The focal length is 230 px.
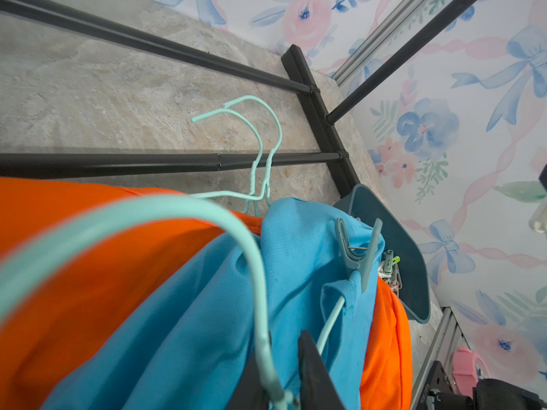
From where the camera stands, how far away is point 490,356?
571mm

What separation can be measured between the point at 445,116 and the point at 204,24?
595mm

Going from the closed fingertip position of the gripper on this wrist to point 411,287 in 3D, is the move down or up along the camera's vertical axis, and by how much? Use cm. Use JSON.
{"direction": "down", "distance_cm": 10.9}

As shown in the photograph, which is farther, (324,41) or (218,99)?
(324,41)

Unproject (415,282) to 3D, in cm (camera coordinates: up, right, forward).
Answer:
(-15.1, 29.7, 45.9)

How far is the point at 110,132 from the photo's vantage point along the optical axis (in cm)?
25.5

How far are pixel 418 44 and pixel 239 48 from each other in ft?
1.05

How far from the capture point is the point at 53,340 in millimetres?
97

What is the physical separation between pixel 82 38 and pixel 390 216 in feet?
1.73

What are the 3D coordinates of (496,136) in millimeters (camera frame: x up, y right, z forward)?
(149, 520, 507)

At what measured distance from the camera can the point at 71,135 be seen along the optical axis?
0.763 ft

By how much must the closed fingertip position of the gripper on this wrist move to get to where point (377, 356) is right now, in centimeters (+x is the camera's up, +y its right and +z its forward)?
(-7.5, 8.8, 10.4)

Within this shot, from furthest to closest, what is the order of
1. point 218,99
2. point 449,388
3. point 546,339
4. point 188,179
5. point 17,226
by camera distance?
1. point 546,339
2. point 449,388
3. point 218,99
4. point 188,179
5. point 17,226

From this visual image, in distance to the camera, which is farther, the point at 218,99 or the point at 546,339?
the point at 546,339

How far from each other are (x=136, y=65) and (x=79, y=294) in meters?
0.30

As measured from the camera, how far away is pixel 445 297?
627 mm

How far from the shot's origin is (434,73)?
1.898 feet

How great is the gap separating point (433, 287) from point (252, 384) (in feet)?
2.54

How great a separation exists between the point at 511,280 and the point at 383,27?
0.69 metres

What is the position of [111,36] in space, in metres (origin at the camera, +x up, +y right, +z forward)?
(0.176, -0.179, 0.269)

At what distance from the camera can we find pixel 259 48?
0.51 meters

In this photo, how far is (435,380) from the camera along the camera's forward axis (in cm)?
43.3

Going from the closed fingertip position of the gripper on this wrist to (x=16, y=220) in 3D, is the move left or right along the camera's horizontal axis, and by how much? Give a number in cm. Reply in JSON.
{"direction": "left", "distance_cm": 11.3}

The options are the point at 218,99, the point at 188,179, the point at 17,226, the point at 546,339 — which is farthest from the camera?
the point at 546,339

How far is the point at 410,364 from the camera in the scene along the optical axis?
229 millimetres

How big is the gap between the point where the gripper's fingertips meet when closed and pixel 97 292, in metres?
0.09

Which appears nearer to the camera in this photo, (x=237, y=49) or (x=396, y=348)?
(x=396, y=348)
